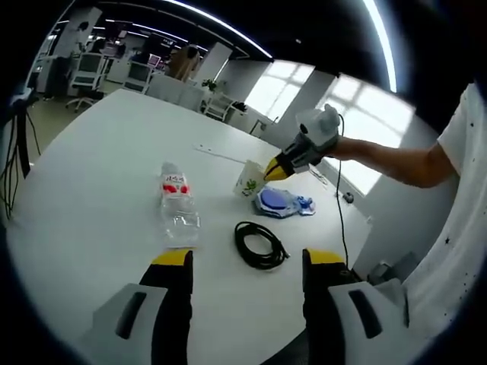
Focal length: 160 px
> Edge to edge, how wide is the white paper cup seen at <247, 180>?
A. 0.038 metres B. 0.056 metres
B.
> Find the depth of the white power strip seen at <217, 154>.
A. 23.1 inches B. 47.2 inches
A.
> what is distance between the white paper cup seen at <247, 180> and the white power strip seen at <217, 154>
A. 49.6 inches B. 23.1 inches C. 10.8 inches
C.
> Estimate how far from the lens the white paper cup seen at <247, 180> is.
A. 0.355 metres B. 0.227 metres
A.
